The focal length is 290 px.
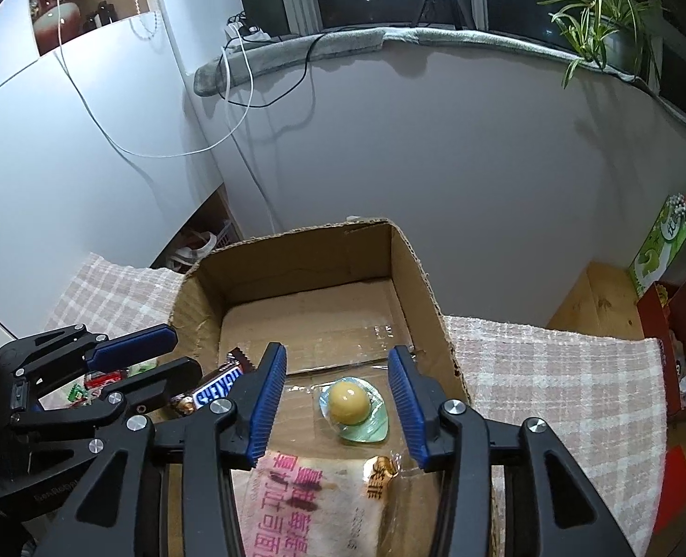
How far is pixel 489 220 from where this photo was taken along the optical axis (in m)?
0.543

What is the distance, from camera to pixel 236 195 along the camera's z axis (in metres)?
0.726

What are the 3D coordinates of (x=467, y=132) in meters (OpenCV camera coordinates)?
(0.221, -0.256, 0.427)

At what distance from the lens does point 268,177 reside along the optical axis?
25.47 inches

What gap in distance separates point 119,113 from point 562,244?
0.963 meters

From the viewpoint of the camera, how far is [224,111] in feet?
1.733

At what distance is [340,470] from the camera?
0.123 metres

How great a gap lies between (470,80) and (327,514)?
1.794 ft

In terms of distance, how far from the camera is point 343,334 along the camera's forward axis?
0.711 ft

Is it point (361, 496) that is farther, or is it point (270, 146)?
point (270, 146)

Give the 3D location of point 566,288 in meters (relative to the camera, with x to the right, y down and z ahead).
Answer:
(0.591, 0.026, 0.591)

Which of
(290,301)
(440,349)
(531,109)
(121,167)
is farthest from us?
(121,167)

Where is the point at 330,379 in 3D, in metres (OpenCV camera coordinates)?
(-0.009, 0.071, 0.195)

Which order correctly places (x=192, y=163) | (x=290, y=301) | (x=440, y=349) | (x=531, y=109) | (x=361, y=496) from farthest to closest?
(x=192, y=163) → (x=531, y=109) → (x=290, y=301) → (x=440, y=349) → (x=361, y=496)

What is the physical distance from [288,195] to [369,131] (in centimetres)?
27.2

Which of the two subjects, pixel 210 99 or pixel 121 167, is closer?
pixel 121 167

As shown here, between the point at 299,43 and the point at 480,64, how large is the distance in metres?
0.310

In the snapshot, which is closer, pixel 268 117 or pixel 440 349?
pixel 440 349

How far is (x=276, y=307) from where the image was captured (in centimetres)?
24.2

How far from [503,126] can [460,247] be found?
0.301m

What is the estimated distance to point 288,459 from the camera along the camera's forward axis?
0.428 ft

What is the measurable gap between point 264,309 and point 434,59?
0.449m

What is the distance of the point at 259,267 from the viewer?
0.227 meters
